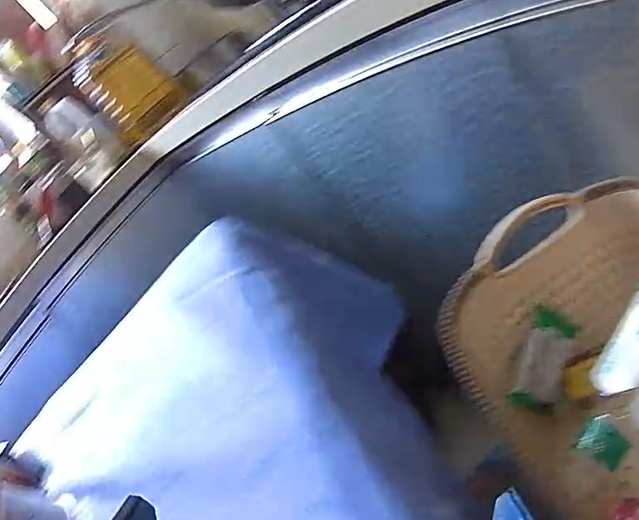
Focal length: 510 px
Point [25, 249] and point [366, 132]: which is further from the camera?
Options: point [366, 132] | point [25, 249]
point [25, 249]
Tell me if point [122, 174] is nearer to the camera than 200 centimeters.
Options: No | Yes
Yes
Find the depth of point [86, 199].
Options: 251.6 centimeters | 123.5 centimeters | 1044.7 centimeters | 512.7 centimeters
123.5 centimeters
